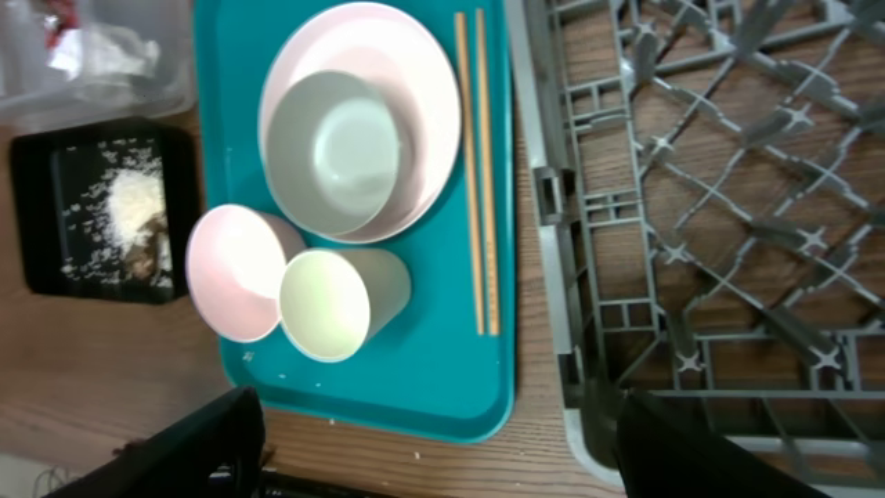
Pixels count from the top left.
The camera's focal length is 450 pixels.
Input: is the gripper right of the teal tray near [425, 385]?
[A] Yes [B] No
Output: A
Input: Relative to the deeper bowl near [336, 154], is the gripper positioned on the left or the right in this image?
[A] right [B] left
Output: A
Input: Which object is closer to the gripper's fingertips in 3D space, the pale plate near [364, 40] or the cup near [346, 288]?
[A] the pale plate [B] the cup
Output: B
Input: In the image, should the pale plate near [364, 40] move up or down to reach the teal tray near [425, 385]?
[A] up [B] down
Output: B
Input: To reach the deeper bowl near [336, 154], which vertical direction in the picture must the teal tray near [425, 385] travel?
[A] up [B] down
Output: A
